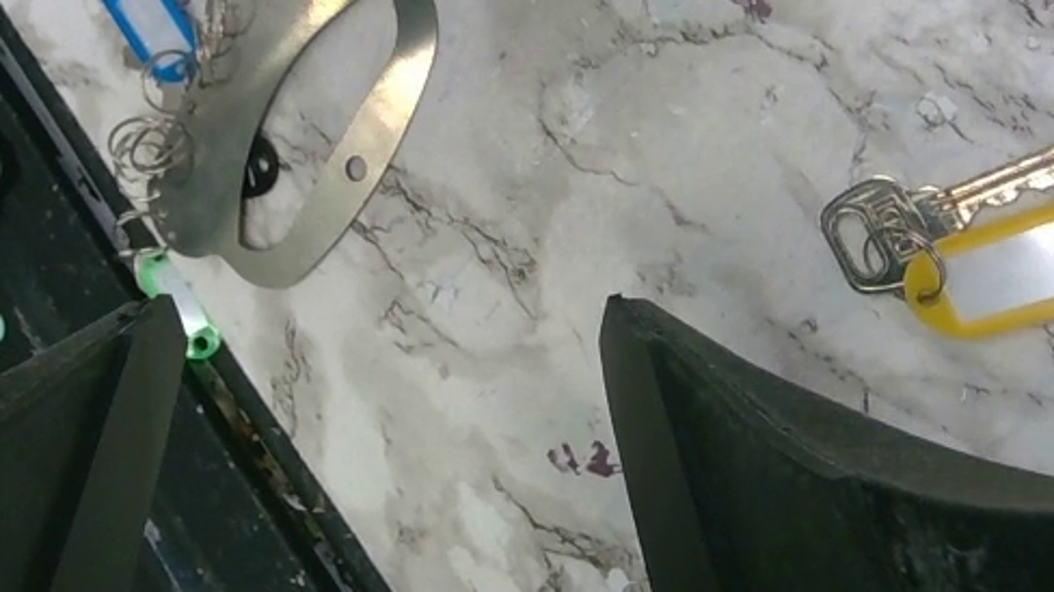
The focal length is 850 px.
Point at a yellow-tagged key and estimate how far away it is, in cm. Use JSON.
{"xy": [1029, 268], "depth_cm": 17.4}
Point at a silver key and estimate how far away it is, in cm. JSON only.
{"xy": [899, 223], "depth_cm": 18.9}
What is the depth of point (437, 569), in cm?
26.9
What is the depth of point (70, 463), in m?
0.104
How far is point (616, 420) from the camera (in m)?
0.141
